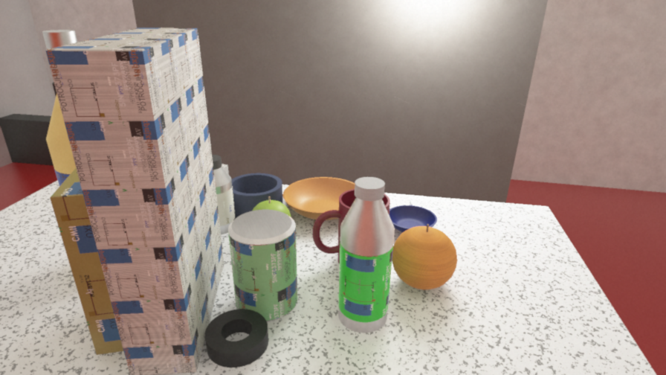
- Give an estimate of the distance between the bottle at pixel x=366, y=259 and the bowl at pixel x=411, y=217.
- 0.289 meters
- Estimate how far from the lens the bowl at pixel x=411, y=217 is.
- 0.703 meters
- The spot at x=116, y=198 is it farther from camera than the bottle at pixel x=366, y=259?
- No
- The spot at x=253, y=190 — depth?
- 0.759 meters
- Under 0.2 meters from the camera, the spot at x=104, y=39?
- No
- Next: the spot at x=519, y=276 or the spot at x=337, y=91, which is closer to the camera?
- The spot at x=519, y=276
